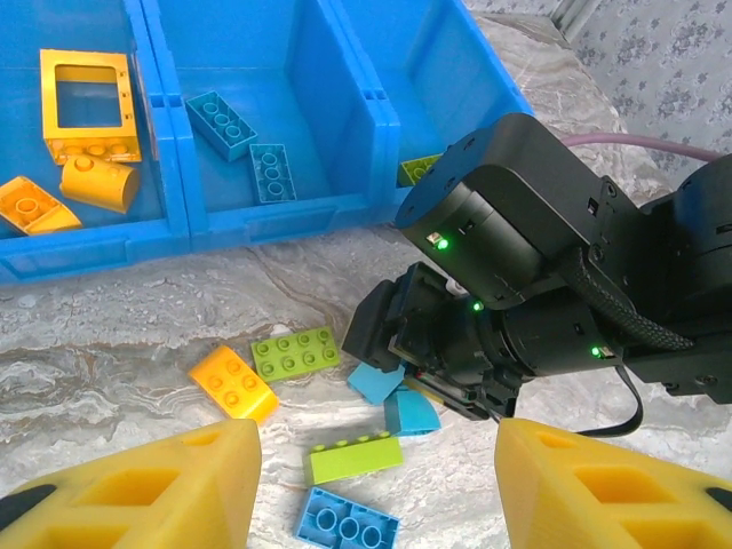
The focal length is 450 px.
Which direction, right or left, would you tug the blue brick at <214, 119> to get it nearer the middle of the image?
Right.
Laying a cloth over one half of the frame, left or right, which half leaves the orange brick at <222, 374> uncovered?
Right.
